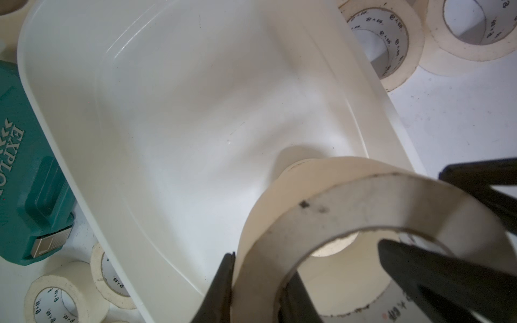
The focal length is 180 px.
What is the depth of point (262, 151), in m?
0.26
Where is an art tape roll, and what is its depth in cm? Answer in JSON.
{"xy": [108, 283], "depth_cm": 27.0}
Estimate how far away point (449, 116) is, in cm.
23.6
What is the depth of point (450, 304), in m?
0.07
